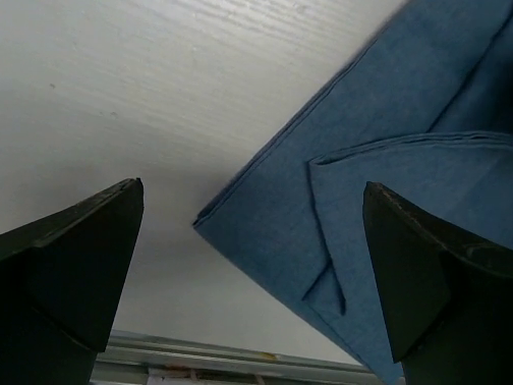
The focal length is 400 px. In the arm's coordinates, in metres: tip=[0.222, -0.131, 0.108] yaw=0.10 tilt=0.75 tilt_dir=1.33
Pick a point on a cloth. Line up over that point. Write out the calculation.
Cloth: at (466, 109)
Spot straight below the gripper: (210, 143)
Offset right in the picture ≈ 0.175 m
Offset up in the picture ≈ 0.016 m
Picture right, in the arm's axes = (cos(yaw), sin(yaw)) = (cos(0.10), sin(0.10)) = (0.995, 0.100)
Picture up, in the arm's axes = (-sin(yaw), cos(yaw)) = (-0.100, 0.995)
Move = offset right × picture right + offset up × picture up = 0.175 × (0.995, 0.100) + 0.016 × (-0.100, 0.995) = (0.173, 0.033) m
Target = tip + move = (0.222, -0.131) + (0.173, 0.033) = (0.395, -0.098) m
Length of the move = √(0.173² + 0.033²) = 0.176 m
Lined up before the move (within 0.02 m)? 0.176 ≥ 0.02, so no
